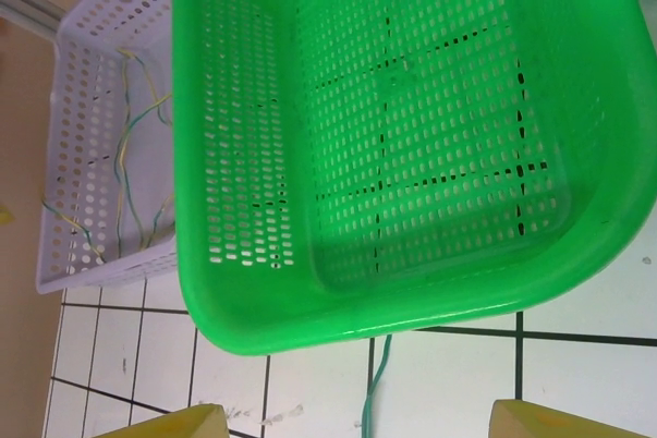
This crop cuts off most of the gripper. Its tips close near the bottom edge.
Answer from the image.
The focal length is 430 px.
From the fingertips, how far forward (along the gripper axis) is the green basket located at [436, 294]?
Approx. 8.8 centimeters.

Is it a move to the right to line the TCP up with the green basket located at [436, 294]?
Yes

